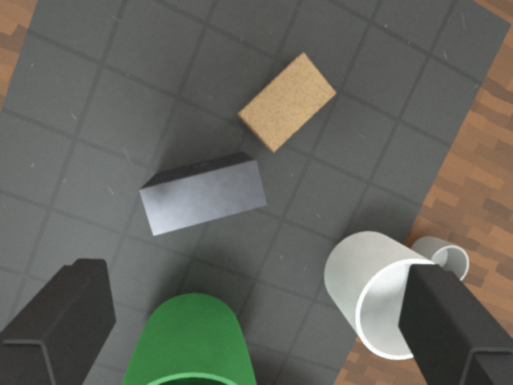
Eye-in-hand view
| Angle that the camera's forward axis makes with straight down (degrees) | 14° |
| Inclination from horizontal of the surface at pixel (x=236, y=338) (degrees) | 87° |
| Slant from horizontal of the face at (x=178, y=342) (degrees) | 89° |
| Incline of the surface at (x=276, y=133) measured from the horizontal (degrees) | 0° |
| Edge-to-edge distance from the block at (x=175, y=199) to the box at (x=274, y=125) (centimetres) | 1.3 cm |
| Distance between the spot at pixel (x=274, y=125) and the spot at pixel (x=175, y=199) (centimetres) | 8.3 cm |
